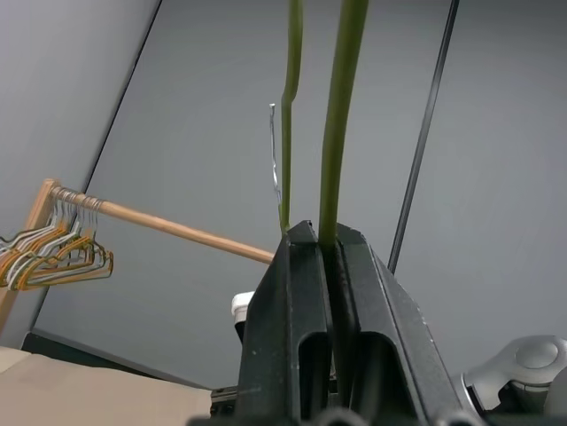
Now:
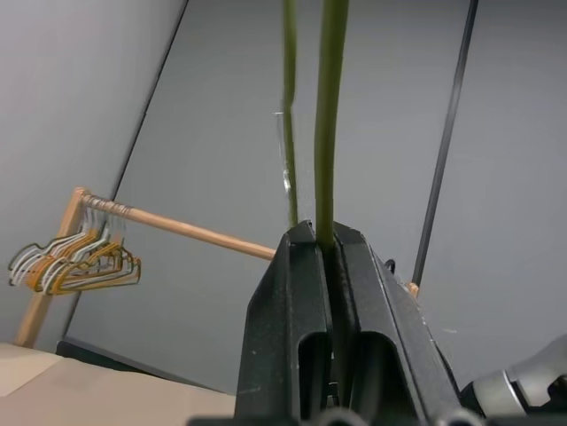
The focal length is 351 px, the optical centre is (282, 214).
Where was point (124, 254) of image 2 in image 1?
[96, 247]
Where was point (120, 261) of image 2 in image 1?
[92, 254]
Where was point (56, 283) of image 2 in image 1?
[22, 278]
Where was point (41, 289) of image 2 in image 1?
[6, 284]
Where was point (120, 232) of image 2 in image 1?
[92, 226]
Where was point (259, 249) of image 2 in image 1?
[234, 246]
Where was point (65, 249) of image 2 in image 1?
[32, 243]
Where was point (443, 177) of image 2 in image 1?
[417, 176]
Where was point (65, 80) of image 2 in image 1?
[35, 65]
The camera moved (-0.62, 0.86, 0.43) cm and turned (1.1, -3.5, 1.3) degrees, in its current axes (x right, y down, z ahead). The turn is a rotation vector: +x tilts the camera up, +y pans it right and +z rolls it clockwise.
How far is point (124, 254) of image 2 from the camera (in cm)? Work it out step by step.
In image 1: (96, 247)
Lens distortion: small
Without the rotation = (96, 247) rotated by (-1.1, 3.5, -1.3) degrees = (123, 257)
Shift in y = 257 − 254 = 3 px, too small to triangulate
Estimated depth ≈ 82.3 cm
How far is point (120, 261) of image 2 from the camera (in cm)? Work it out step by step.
In image 1: (92, 254)
Lens distortion: small
Without the rotation = (92, 254) rotated by (-1.1, 3.5, -1.3) degrees = (119, 263)
Shift in y = 263 − 261 = 2 px, too small to triangulate
Estimated depth ≈ 79.1 cm
